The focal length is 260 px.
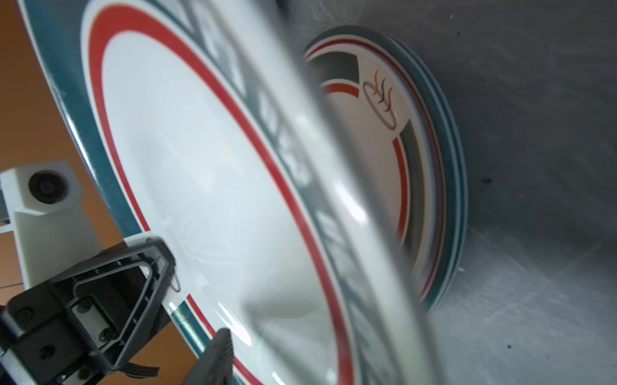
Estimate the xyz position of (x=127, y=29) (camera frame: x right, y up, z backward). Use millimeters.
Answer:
(-45, 38, -62)

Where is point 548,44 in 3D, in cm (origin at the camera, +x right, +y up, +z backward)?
(9.3, 5.4, -10.6)

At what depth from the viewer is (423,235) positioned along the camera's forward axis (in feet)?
0.41

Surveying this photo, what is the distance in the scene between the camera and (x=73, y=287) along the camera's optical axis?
0.15 metres

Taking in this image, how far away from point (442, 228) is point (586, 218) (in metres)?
0.05

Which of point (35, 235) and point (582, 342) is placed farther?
point (35, 235)

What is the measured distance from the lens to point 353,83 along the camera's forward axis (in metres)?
0.17

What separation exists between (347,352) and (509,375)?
0.11m

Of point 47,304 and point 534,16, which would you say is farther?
point 47,304

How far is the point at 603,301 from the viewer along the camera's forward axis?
0.329ft

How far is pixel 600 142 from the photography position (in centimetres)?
9.7

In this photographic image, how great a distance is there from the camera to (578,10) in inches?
3.86

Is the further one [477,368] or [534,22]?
[477,368]

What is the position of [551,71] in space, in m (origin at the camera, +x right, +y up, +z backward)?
(0.095, 0.044, -0.106)

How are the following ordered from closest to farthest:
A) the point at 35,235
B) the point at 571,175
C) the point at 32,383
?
1. the point at 571,175
2. the point at 32,383
3. the point at 35,235

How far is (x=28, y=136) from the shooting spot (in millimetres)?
474

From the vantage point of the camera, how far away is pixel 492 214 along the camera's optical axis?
12.8 centimetres

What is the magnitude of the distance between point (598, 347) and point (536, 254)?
35 millimetres

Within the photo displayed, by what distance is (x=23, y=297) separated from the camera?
13.9cm

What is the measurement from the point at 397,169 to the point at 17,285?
72.2 cm

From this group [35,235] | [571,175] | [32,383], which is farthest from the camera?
[35,235]

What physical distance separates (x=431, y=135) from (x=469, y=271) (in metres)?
0.07

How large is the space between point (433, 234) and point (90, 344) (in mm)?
204
